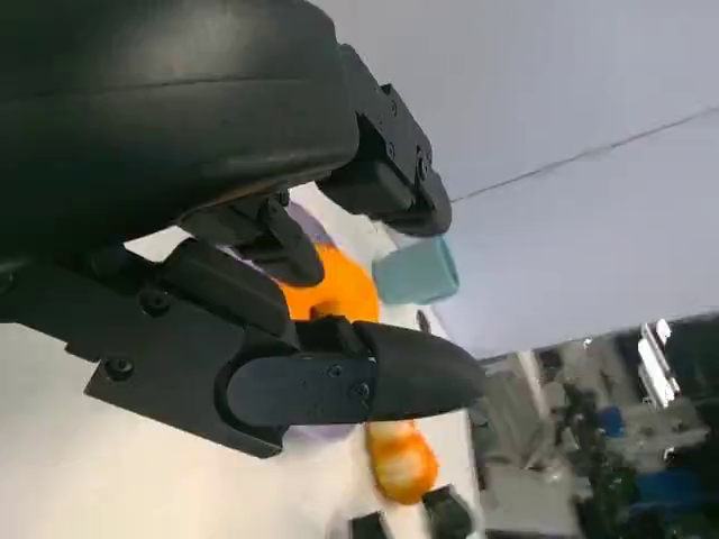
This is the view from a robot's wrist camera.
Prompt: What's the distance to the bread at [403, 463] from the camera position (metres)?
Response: 0.387

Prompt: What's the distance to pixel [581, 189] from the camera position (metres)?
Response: 0.600

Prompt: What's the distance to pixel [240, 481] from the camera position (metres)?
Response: 0.266

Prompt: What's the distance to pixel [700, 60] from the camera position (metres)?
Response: 0.480

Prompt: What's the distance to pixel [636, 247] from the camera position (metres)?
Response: 0.642

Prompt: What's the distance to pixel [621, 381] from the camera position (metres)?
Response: 2.609

